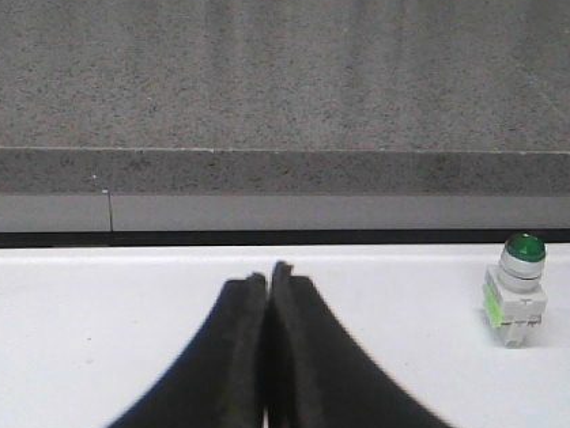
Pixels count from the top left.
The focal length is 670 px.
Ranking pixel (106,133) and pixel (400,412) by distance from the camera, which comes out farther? pixel (106,133)
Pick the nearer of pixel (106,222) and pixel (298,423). pixel (298,423)
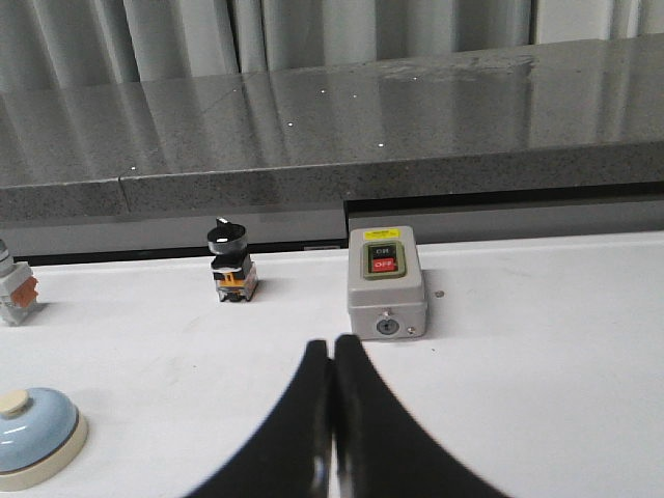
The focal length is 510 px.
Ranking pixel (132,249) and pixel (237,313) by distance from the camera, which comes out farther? pixel (132,249)
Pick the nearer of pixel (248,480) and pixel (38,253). pixel (248,480)
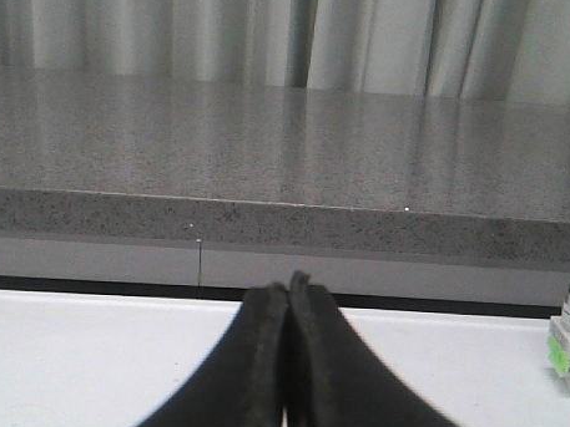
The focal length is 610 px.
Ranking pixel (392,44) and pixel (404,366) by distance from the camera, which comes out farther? pixel (392,44)
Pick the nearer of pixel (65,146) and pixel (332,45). pixel (65,146)
